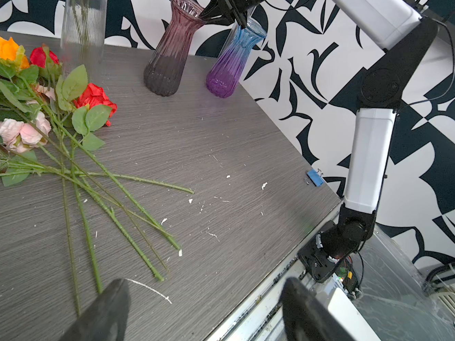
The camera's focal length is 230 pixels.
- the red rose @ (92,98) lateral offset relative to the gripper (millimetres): left: 206
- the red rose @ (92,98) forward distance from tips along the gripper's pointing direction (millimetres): 385
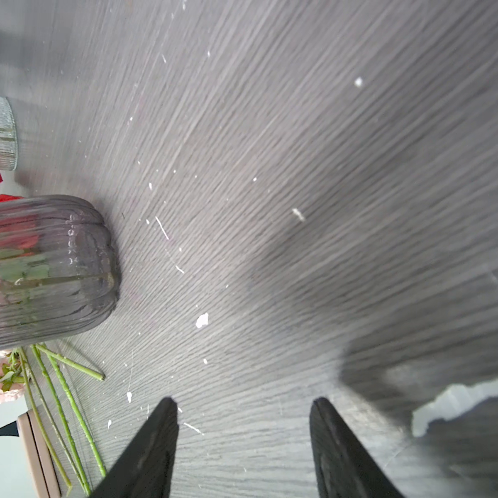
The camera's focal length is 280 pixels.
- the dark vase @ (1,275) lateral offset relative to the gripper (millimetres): left: 147
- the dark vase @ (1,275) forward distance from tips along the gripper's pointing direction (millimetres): 82
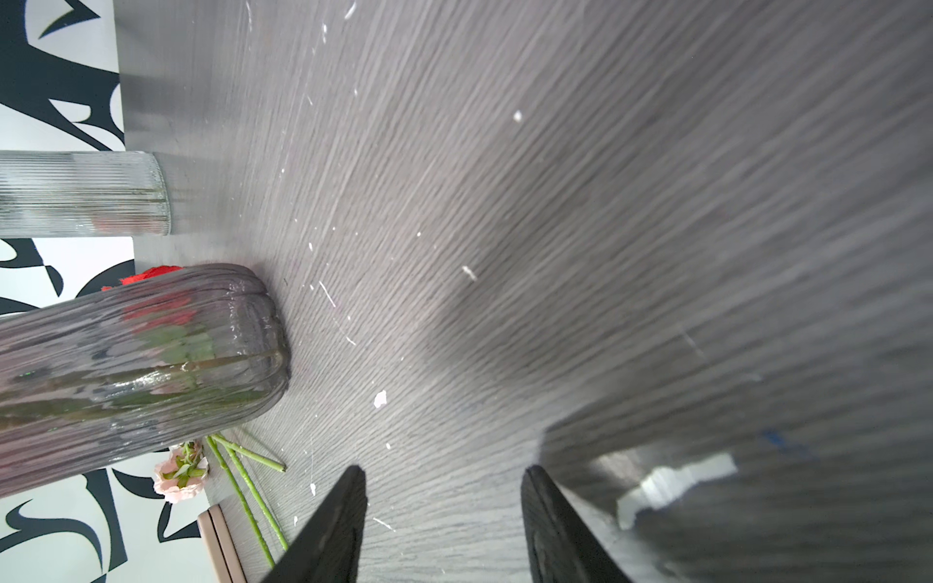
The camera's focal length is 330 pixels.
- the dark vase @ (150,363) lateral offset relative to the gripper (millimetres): left: 154
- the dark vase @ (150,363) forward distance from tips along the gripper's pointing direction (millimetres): 75
